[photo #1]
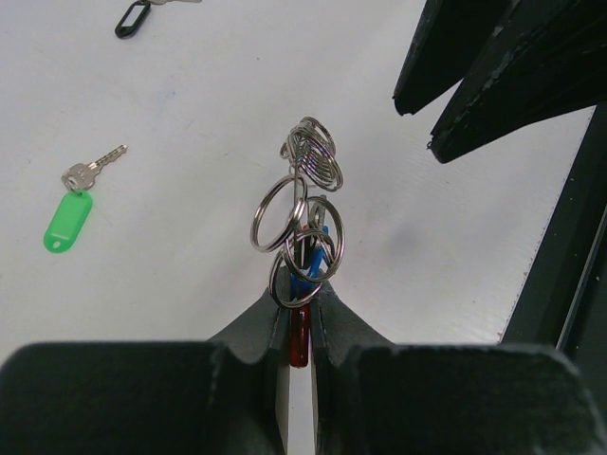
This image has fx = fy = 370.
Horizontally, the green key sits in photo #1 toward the left.
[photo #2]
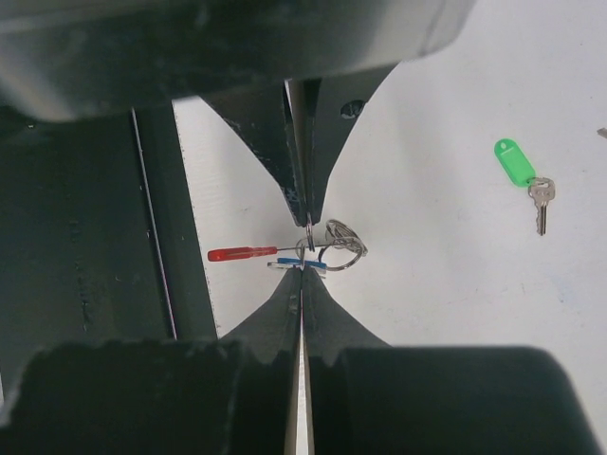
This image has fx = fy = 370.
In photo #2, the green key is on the right.
